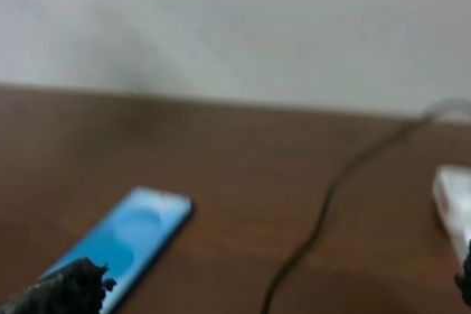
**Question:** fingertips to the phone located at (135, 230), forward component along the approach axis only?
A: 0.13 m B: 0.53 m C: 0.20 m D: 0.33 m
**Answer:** C

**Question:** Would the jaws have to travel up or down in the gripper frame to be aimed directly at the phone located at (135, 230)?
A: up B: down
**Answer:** B

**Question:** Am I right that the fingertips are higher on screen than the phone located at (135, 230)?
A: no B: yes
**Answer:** A

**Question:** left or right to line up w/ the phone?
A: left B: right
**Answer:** A

